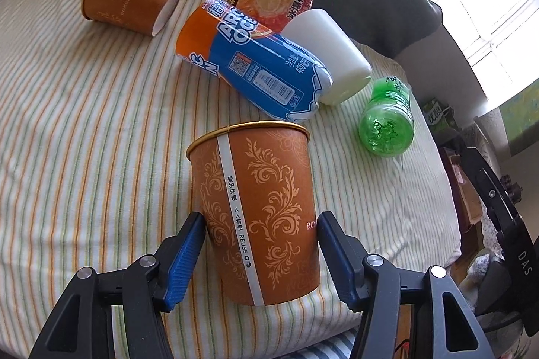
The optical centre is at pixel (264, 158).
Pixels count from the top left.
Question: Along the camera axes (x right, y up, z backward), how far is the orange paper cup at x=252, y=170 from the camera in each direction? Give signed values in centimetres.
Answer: (-0.4, -0.6, -9.7)

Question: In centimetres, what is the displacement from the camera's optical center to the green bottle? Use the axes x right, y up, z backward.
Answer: (13.4, 3.2, -21.7)

